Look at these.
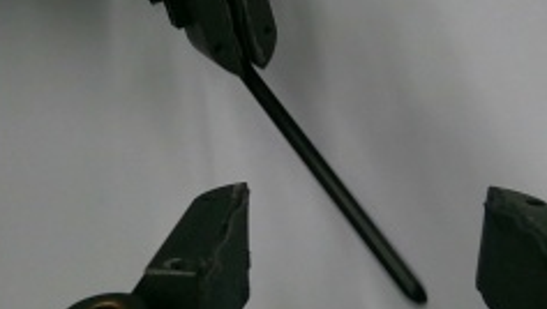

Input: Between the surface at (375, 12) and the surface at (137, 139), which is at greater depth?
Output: the surface at (375, 12)
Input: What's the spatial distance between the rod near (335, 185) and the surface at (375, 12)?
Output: 0.099 meters
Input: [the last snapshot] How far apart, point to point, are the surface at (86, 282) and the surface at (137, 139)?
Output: 0.059 meters
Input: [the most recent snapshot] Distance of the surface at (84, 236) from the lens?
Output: 0.186 meters
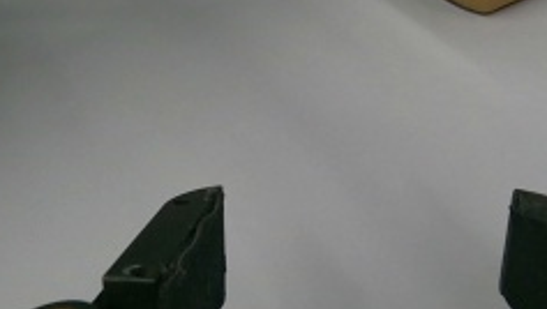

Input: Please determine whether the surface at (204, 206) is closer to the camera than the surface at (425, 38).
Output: yes
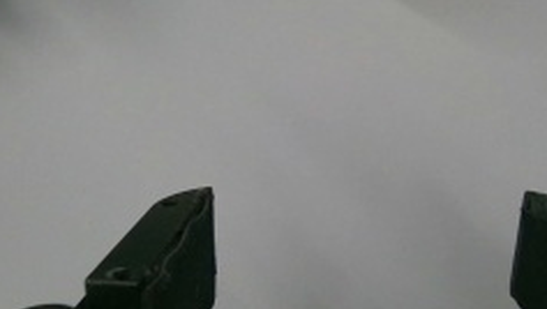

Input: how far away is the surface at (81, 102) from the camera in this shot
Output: 0.242 meters
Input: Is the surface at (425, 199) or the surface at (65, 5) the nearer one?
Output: the surface at (425, 199)
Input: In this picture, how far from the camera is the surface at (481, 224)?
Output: 0.171 meters
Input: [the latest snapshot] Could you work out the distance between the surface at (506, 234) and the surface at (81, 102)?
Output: 0.192 meters
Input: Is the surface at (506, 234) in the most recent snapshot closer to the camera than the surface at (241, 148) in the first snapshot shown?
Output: yes
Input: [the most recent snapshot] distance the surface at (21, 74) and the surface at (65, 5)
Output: 0.056 meters
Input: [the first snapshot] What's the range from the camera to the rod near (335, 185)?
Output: 0.193 meters
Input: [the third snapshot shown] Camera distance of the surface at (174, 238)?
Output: 0.081 meters
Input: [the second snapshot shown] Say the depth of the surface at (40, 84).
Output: 0.277 meters
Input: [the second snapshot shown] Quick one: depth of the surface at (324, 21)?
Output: 0.281 meters
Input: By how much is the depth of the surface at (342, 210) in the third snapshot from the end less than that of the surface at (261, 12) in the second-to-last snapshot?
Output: 0.104 meters
